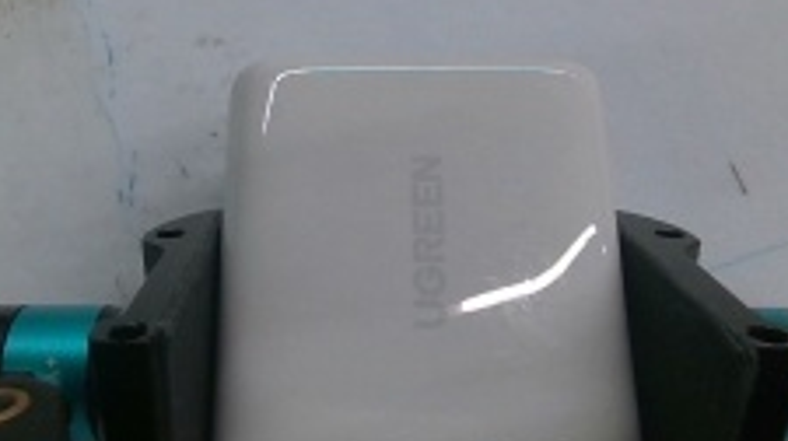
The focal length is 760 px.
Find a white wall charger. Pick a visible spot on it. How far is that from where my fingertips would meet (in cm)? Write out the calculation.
Where the fingertips would meet: pixel (408, 313), depth ≈ 11.4 cm
White wall charger: pixel (422, 316), depth ≈ 7.6 cm
Forward = object depth - fingertip depth = 7.6 - 11.4 = -3.8 cm
Right of the fingertips ≈ -0.2 cm
Down from the fingertips ≈ -0.2 cm
Total distance = sqrt(forward^2 + right^2 + down^2) = sqrt((-3.8)^2 + (-0.2)^2 + (-0.2)^2) = 3.8 cm
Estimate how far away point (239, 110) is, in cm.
8.6
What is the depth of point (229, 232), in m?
0.082
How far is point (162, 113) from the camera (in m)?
0.123
